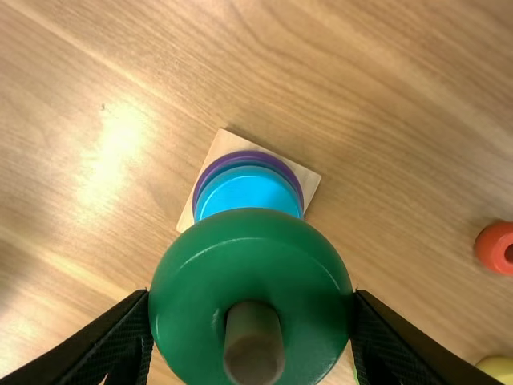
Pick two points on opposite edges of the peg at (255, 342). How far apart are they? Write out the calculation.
Actual size ≈ 1.3 cm
Edges: (224, 342), (283, 342)
Size in the image = 283 - 224 = 59 px
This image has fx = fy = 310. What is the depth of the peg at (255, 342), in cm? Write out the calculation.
Depth = focal length * actual size / size in the image = 310 * 1.3 / 59 = 6.8 cm
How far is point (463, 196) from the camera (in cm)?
25.3
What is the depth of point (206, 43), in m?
0.227
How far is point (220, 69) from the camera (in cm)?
23.0
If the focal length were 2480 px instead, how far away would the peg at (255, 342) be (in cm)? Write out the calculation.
Depth = focal length * actual size / size in the image = 2480 * 1.3 / 59 = 54.6 cm
